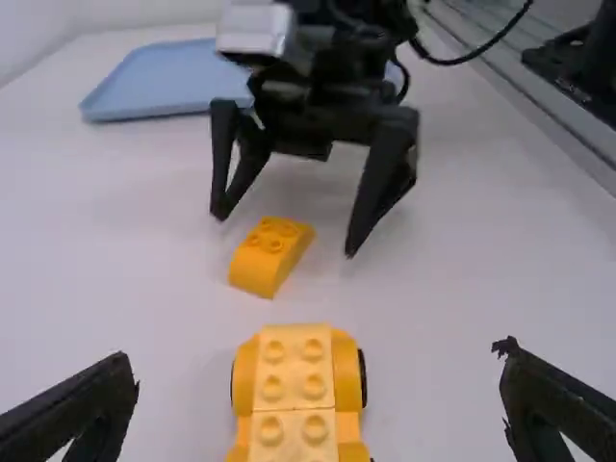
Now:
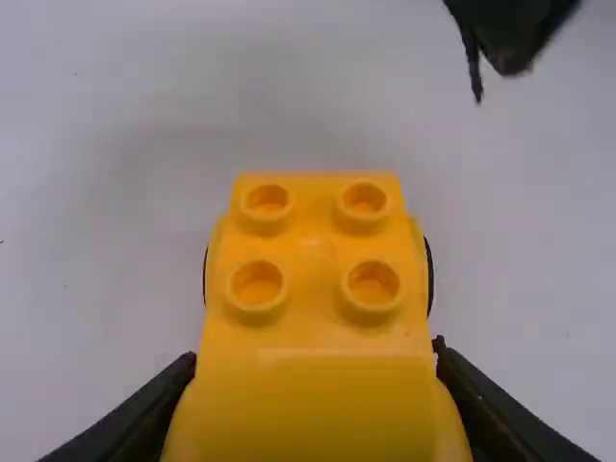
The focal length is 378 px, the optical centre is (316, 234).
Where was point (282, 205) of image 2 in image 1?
[280, 350]
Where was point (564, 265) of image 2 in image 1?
[471, 345]
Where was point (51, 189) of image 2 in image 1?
[127, 325]
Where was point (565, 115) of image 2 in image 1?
[477, 228]
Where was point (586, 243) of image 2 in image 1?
[487, 327]
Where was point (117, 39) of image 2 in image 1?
[155, 199]
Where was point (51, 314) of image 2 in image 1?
[141, 414]
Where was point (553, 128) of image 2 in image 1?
[468, 239]
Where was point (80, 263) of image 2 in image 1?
[154, 377]
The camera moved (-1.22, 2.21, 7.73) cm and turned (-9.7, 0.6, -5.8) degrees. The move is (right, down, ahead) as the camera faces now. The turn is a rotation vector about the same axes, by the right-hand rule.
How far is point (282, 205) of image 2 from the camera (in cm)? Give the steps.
In image 1: (280, 350)
Lens distortion: small
With the camera's turn undone = (280, 350) rotated by (9.7, -0.6, 5.8) degrees = (269, 279)
Shift in y = 279 − 205 = 74 px
Pixels from centre = 279 − 234 = 45 px
Depth = (focal length × move down − pixels from centre × move ahead) ÷ shift = (378 × 2.21 − 45 × 7.73) ÷ 74 = (835.38 − 347.85) ÷ 74 = 487.53 ÷ 74 = 6.6 cm
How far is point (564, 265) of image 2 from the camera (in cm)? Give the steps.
In image 1: (471, 345)
Lens distortion: small
With the camera's turn undone = (471, 345) rotated by (9.7, -0.6, 5.8) degrees = (452, 292)
Shift in x = 452 − 564 = -112 px
Pixels from centre = 452 − 316 = 136 px
Depth = (focal length × move right − pixels from centre × move ahead) ÷ shift = (378 × (-1.22) − 136 × 7.73) ÷ (-112) = (-461.16 − 1051.28) ÷ (-112) = -1512.44 ÷ (-112) = 13.5 cm
